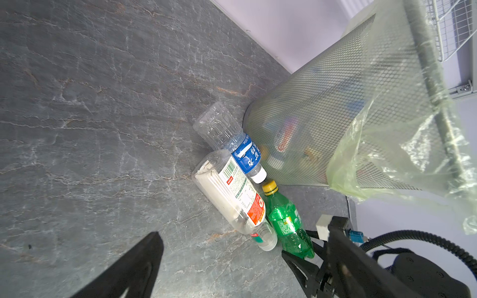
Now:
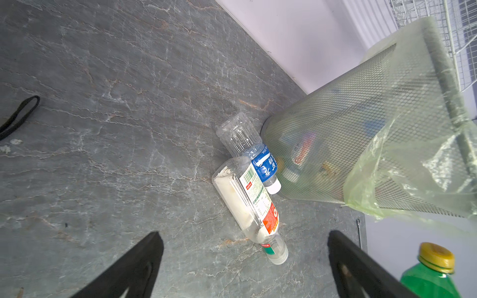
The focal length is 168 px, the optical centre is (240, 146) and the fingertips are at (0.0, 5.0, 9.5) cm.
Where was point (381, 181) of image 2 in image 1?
[363, 164]
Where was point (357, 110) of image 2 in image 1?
[337, 92]
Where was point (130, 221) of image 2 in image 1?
[105, 231]
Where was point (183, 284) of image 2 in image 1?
[171, 284]
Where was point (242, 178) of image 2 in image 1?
[221, 174]
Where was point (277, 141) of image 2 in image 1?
[259, 129]
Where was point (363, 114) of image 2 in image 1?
[342, 96]
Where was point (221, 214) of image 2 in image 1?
[206, 210]
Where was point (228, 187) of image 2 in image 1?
[209, 184]
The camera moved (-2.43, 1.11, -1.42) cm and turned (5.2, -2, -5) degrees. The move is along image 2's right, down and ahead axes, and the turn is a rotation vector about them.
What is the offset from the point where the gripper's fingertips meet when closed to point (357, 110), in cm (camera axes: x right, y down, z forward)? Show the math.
In image 1: (337, 92)
Lens distortion: small
Without the rotation = (337, 92) rotated by (-5.2, 2, 5) degrees = (346, 116)
Parallax in x = 346 - 357 = -11 px
Pixels from centre = 346 - 240 = 106 px
Depth = (focal length × move right - pixels from centre × move ahead) / parallax = (168 × (-2.43) - 106 × (-1.42)) / (-11) = (-408.24 - (-150.52)) / (-11) = -257.72 / (-11) = 23.4 cm
Right of the camera ≈ 16.3 cm
Down from the camera ≈ -4.7 cm
From the fingertips = (right, down, depth) - fingertips = (16.3, -4.7, 23.4) - (0.0, 5.0, 9.5) = (16.3, -9.7, 13.9) cm
Between the fingers? no
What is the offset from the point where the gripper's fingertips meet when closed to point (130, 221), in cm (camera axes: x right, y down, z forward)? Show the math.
In image 1: (105, 231)
Lens distortion: small
Without the rotation = (105, 231) rotated by (-5.2, 2, 5) degrees = (101, 236)
Parallax in x = 101 - 130 = -29 px
Pixels from centre = 101 - 240 = -139 px
Depth = (focal length × move right - pixels from centre × move ahead) / parallax = (168 × (-2.43) - (-139) × (-1.42)) / (-29) = (-408.24 - 197.38) / (-29) = -605.62 / (-29) = 20.9 cm
Right of the camera ≈ -13.7 cm
Down from the camera ≈ 8.7 cm
From the fingertips = (right, down, depth) - fingertips = (-13.7, 8.7, 20.9) - (0.0, 5.0, 9.5) = (-13.7, 3.7, 11.4) cm
Between the fingers? no
